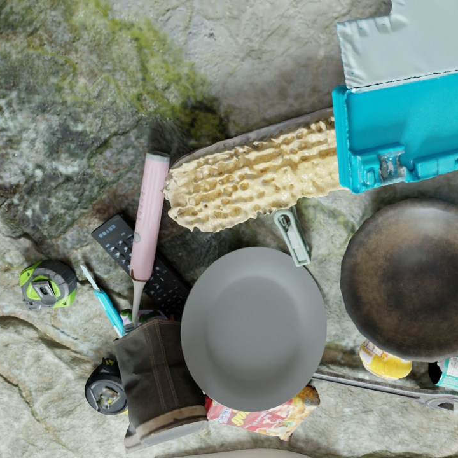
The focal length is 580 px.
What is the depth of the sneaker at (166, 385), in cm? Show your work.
Opposite edges: (137, 326), (171, 439)
True size across the line of sight ≈ 13.8 cm
Size in pixels = sqrt((171 - 137)^2 + (439 - 326)^2) = 118 px
Depth = focal length * true size / size in pixels = 580 * 13.8 / 118 = 67.8 cm
